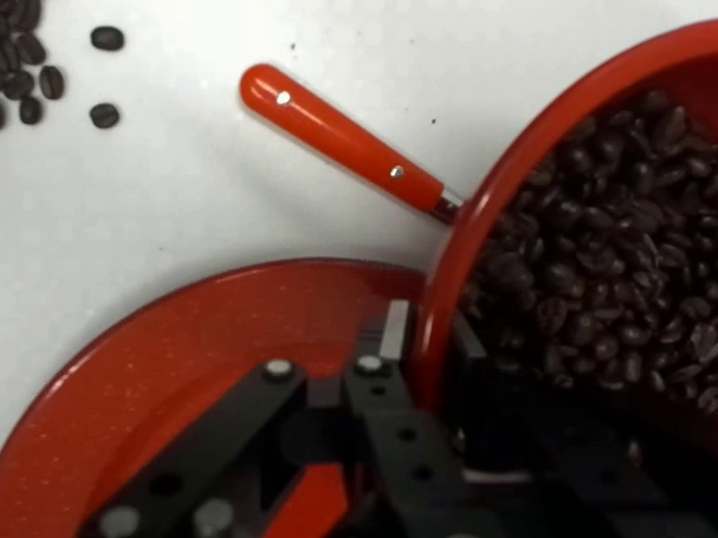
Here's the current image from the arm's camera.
<question>Estimate the camera's range to the spot at pixel column 63, row 56. I need it in metres.</question>
<answer>Around 0.200 m.</answer>
<question>Estimate the camera's range to the red plate at pixel column 151, row 360. I need it in metres.</question>
<answer>Around 0.204 m.</answer>
<question>Estimate the camera's range to the spot at pixel column 526, row 305. I need it in metres.</question>
<answer>Around 0.185 m.</answer>
